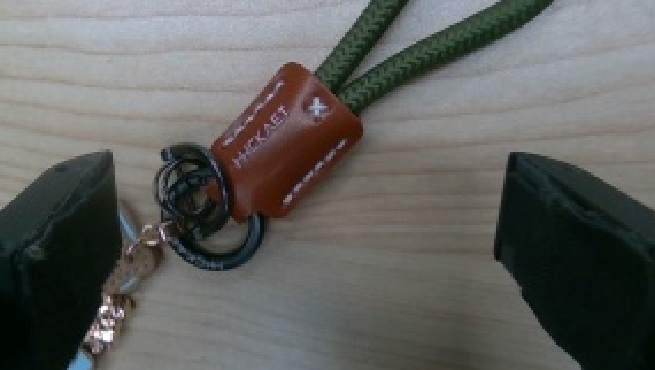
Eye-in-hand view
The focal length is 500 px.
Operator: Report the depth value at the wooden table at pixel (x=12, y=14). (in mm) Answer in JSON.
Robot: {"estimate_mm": 129}
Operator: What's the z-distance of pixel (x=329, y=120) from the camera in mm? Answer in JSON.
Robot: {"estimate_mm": 114}
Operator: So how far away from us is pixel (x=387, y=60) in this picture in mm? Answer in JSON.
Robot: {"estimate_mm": 115}
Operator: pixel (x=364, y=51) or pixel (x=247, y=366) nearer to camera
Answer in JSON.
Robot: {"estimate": "pixel (x=364, y=51)"}
